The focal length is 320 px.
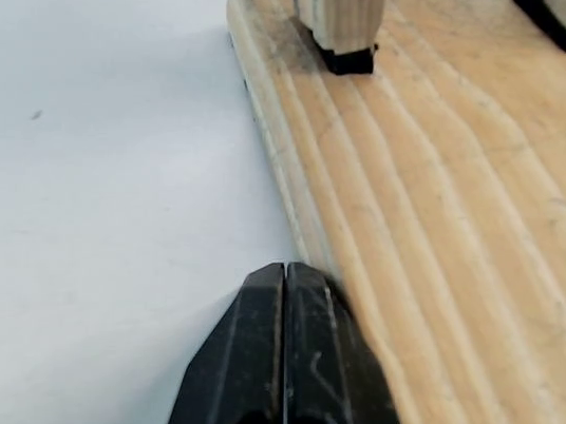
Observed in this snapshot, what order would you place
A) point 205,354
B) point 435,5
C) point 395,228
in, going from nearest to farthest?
point 205,354 → point 395,228 → point 435,5

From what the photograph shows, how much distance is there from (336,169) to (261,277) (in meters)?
0.04

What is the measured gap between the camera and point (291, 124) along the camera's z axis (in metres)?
0.10

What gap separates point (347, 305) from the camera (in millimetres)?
74

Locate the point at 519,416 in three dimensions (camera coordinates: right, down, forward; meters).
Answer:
(0.048, 0.041, 0.061)

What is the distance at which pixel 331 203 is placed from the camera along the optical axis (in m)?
0.09

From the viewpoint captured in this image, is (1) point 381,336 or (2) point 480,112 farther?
(2) point 480,112

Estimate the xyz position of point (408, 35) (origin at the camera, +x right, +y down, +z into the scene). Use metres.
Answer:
(0.043, -0.060, 0.117)

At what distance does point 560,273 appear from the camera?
0.250ft

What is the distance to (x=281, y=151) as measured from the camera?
0.327ft

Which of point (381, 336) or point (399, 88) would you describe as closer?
point (381, 336)

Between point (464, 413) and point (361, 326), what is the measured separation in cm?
2.5

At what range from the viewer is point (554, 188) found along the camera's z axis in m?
0.09

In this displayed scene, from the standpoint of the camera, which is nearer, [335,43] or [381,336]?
[381,336]

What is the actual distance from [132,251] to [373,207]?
74mm

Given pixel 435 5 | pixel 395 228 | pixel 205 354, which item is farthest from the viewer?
pixel 435 5

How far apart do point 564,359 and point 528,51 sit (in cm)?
10.4

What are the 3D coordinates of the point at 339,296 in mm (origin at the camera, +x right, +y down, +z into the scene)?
(14, 21, 77)

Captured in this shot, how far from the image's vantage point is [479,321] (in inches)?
2.79

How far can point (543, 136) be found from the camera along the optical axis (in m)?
0.10

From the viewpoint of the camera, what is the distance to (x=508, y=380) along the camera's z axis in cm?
6.5

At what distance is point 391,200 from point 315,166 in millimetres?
23

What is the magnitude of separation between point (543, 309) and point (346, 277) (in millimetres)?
45
